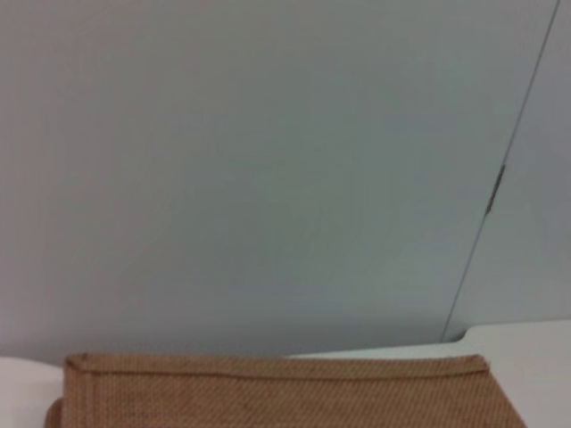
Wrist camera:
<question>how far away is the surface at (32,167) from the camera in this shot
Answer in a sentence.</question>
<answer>Relative to the camera, the surface at (32,167) sits at a depth of 30.8 cm.</answer>
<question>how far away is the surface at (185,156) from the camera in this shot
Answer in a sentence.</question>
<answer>Relative to the camera, the surface at (185,156) sits at a depth of 34.2 cm.</answer>
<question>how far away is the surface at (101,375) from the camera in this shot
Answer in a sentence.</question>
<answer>Relative to the camera, the surface at (101,375) sits at a depth of 27.4 cm.</answer>
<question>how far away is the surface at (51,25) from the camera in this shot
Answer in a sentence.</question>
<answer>Relative to the camera, the surface at (51,25) sits at a depth of 28.4 cm.</answer>
